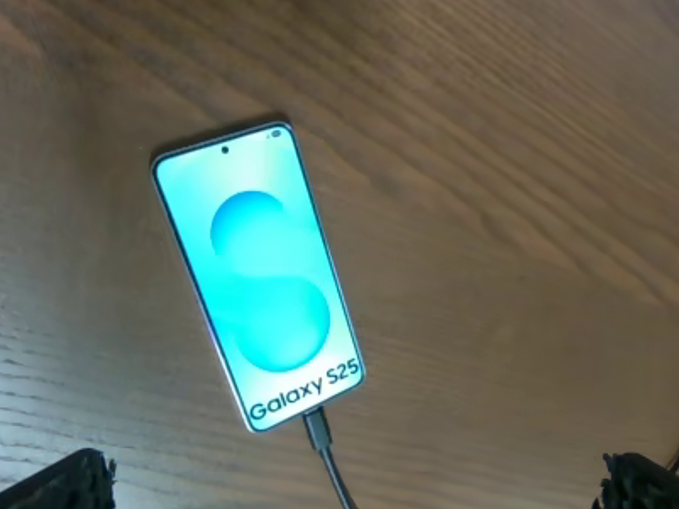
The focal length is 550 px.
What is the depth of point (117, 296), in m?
0.25
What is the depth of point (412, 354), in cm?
33.0
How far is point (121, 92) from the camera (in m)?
0.24
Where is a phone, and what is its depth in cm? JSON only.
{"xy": [232, 185], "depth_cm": 25.6}
